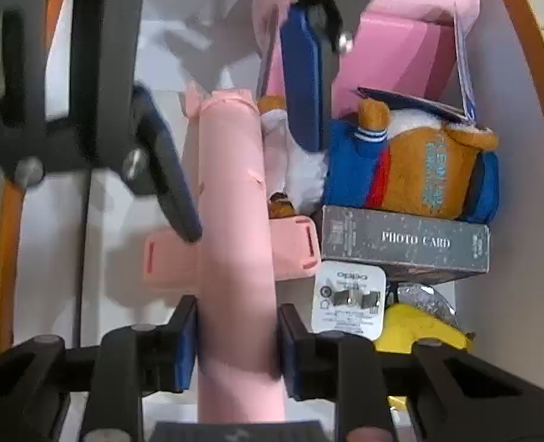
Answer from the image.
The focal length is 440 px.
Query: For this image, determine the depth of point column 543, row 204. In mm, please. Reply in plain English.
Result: Point column 543, row 204 appears at a camera distance of 173 millimeters.
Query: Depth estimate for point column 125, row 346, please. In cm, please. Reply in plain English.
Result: From the viewpoint of this photo, point column 125, row 346 is 8.8 centimeters away.
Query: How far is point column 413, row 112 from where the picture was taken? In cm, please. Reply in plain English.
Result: In this image, the depth of point column 413, row 112 is roughly 21.0 centimeters.
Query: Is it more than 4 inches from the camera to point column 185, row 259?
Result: Yes
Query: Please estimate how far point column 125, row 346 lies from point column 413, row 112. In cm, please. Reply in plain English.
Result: Measured in 3D, the distance from point column 125, row 346 to point column 413, row 112 is 17.7 centimeters.
